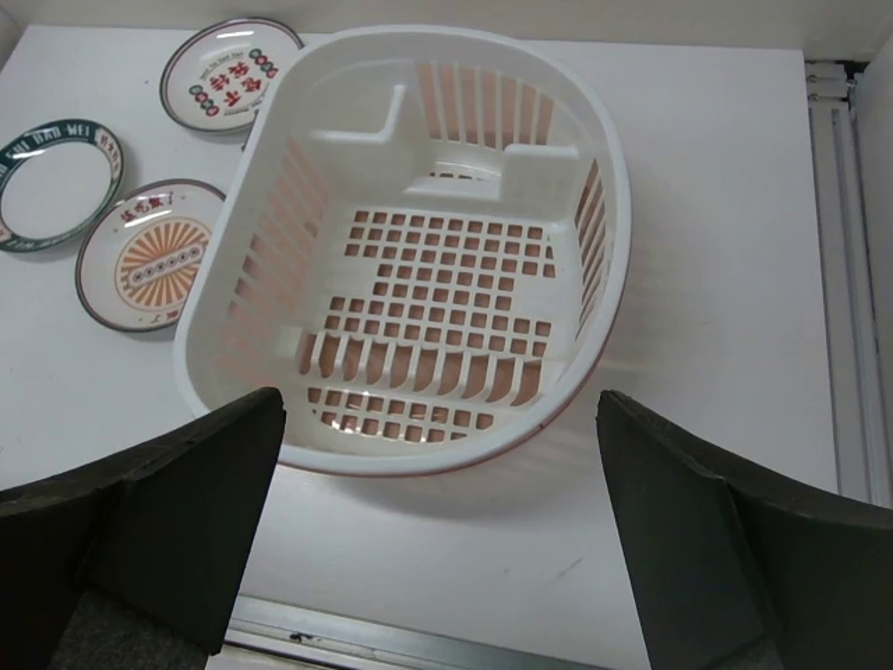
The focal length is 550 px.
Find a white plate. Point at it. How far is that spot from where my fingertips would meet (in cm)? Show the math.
Where the fingertips would meet: at (437, 401), depth ~ 14.9 cm
White plate: at (141, 257), depth ~ 64.5 cm
Forward = object depth - fingertip depth = 64.5 - 14.9 = 49.6 cm
Right of the fingertips ~ -37.1 cm
Down from the fingertips ~ -10.6 cm
Distance = sqrt(forward**2 + right**2 + down**2) = sqrt(49.6**2 + (-37.1)**2 + (-10.6)**2) = 62.8 cm
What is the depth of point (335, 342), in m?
0.553
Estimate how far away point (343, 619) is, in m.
0.482
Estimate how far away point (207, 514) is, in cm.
10.6
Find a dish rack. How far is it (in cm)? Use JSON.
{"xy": [413, 268], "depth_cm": 58.8}
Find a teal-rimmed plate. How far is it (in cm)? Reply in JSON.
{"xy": [63, 166], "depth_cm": 70.2}
